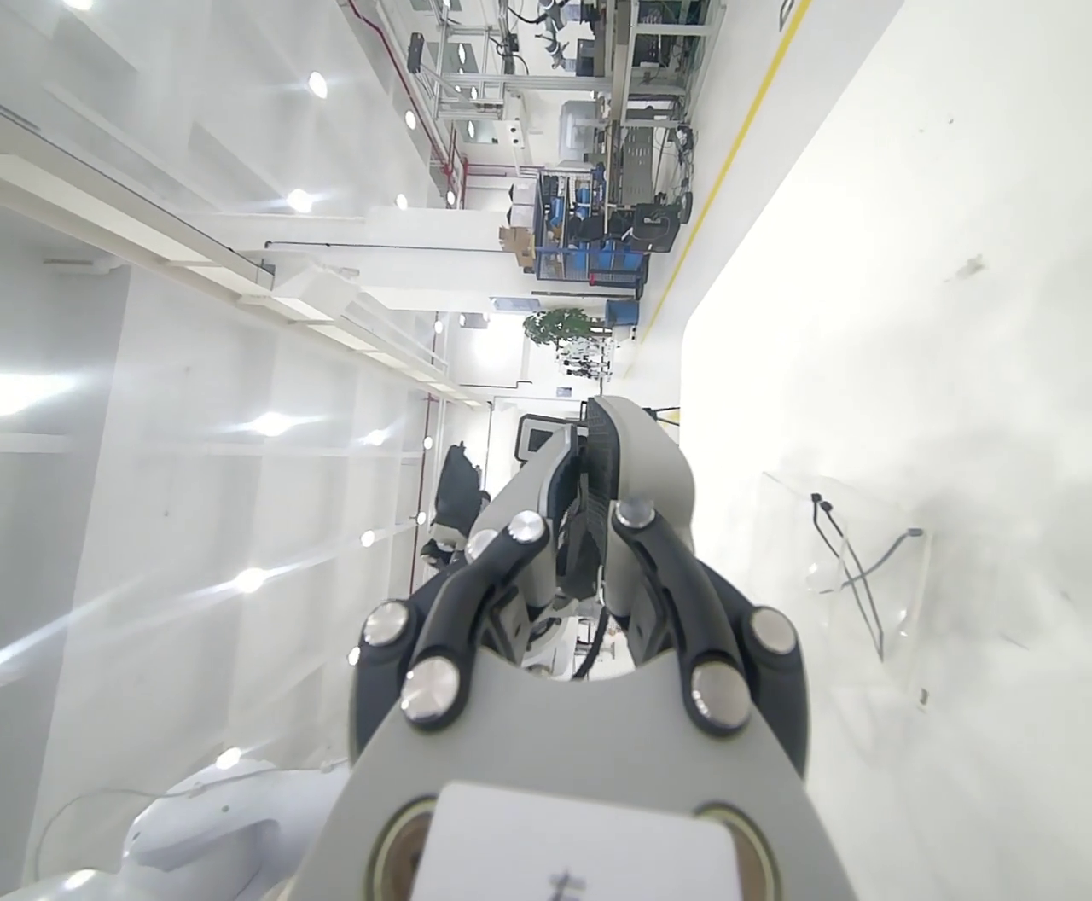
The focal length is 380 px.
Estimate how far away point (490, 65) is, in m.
3.692
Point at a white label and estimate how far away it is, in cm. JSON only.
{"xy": [495, 843], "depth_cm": 4.4}
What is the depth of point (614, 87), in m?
3.203
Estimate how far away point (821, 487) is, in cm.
27.0
